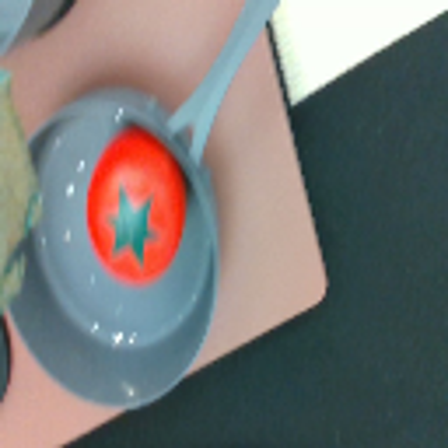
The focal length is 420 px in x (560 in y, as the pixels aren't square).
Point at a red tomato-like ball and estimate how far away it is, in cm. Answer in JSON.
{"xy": [138, 190], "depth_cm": 24.7}
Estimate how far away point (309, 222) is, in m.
0.270
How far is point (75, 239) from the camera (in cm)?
28.4
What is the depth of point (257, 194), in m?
0.265
